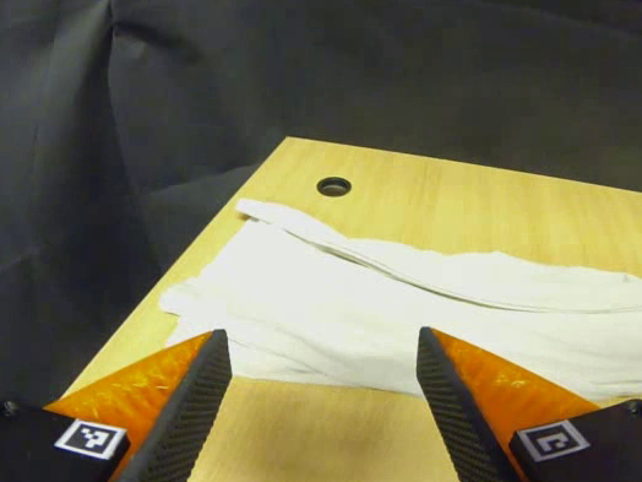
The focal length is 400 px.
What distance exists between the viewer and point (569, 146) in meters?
0.561

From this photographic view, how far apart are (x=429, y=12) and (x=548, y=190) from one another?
401 millimetres

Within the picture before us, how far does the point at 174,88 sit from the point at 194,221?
0.317 meters

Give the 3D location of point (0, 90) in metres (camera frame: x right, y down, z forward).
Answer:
(-0.504, -0.238, 0.414)

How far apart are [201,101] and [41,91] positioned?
0.300 m

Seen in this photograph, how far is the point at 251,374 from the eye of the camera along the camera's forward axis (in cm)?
37.4

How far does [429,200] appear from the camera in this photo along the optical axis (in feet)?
1.984

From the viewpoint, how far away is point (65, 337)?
0.717m

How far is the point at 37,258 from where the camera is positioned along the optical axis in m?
0.602

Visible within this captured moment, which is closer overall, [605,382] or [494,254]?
[605,382]

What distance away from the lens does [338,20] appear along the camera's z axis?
0.520 m

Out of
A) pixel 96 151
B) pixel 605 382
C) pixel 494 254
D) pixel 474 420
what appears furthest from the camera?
pixel 96 151

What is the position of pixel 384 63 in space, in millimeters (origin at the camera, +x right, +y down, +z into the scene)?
(103, -321, 563)

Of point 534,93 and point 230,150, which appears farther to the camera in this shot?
point 230,150

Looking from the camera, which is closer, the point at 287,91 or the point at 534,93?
the point at 534,93

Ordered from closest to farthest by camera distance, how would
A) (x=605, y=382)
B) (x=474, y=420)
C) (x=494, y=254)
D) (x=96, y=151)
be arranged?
1. (x=474, y=420)
2. (x=605, y=382)
3. (x=494, y=254)
4. (x=96, y=151)

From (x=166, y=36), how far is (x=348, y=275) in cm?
53.8

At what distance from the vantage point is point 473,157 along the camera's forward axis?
26.06 inches

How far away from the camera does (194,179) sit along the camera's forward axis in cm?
76.0

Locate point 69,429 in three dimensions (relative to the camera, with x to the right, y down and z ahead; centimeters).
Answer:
(-5.9, 5.5, 7.0)

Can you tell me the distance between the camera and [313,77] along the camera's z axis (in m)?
0.632

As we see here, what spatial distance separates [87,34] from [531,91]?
742mm

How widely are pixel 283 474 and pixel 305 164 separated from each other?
0.563 m
